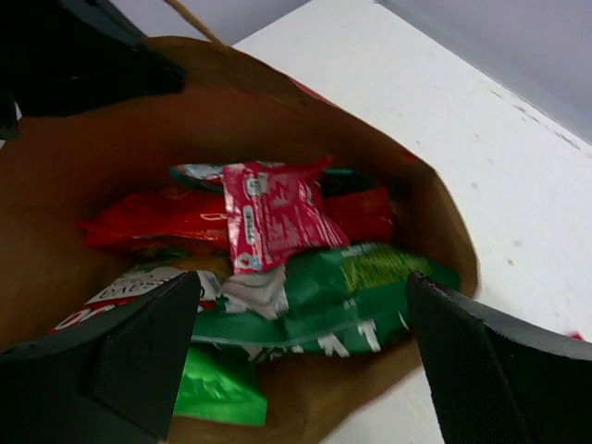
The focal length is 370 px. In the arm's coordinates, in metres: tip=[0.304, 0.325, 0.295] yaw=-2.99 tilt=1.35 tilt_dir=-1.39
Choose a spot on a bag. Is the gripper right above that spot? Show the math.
Bag: at (239, 111)
Going straight down, the gripper lands at: (320, 324)
Gap right in the picture ~ -0.048 m
Gap up in the picture ~ 0.133 m
Picture right, in the arm's axes = (cos(yaw), sin(yaw)) = (cos(-2.99), sin(-2.99)) = (-0.989, -0.151)
Picture up, in the arm's axes = (-sin(yaw), cos(yaw)) = (0.151, -0.989)
Move = gap right * picture right + gap up * picture up = -0.048 * (-0.989, -0.151) + 0.133 * (0.151, -0.989) = (0.068, -0.124) m
New position = tip + move = (0.304, 0.325) + (0.068, -0.124) = (0.372, 0.201) m
Length of the move = sqrt(0.068**2 + (-0.124)**2) = 0.141 m
Lined up (within 0.02 m)? 0.141 >= 0.02, so no
